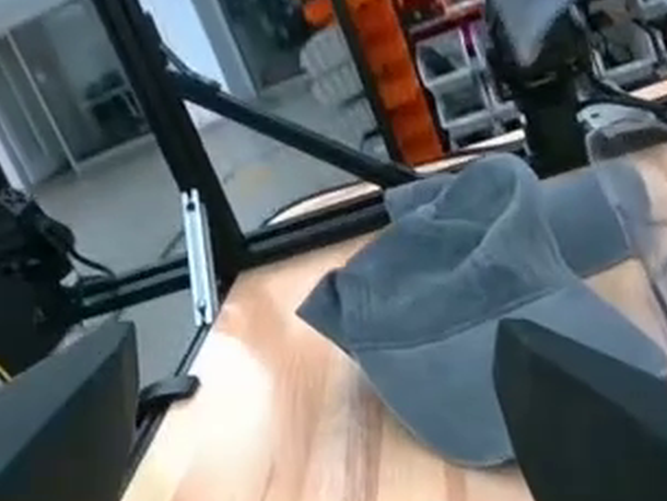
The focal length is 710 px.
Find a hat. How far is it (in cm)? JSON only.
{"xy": [462, 268], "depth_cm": 41.7}
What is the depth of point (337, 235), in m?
0.78
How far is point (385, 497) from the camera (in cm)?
38.4
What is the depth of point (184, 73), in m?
0.76
